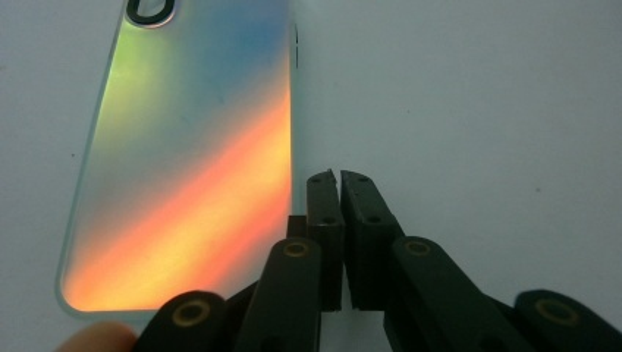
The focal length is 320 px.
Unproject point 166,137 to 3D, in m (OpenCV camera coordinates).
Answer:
(-0.047, -0.013, 0.104)

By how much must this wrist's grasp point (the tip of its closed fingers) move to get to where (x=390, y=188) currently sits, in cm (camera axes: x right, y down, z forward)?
(2.1, -0.3, 0.7)

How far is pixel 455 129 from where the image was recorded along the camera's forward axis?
0.430ft

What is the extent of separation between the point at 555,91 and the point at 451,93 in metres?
0.047

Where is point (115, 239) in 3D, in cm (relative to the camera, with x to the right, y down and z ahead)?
(-5.7, 1.8, 9.1)

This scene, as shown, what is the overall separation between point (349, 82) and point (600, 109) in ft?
0.358

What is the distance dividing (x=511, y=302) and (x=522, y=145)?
63 mm

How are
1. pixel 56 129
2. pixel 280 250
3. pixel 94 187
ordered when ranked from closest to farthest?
pixel 280 250 → pixel 94 187 → pixel 56 129

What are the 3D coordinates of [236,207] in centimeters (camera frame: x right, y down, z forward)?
(-2.2, 0.9, 9.6)

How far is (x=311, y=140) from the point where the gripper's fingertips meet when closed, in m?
0.027

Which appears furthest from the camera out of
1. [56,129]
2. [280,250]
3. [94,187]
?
[56,129]

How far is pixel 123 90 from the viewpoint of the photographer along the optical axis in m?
0.128

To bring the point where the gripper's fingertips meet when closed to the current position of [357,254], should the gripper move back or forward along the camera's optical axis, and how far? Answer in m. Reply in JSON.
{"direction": "back", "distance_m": 0.038}

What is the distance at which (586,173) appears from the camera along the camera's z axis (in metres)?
0.126

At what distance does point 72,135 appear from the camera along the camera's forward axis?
0.123 m

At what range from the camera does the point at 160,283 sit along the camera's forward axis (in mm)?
87

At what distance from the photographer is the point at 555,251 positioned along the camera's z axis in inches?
4.50

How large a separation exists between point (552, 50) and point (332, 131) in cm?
11.3

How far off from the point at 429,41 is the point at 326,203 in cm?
10.7

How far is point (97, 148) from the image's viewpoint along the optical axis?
0.393 feet

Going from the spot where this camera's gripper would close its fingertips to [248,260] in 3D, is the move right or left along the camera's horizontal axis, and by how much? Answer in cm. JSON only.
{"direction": "left", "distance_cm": 2.7}

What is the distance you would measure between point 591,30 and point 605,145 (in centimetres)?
6.3

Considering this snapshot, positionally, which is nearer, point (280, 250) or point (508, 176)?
point (280, 250)

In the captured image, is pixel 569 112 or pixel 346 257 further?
pixel 569 112

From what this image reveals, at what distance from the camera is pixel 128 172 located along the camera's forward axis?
0.323ft

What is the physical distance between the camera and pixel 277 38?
0.445 feet
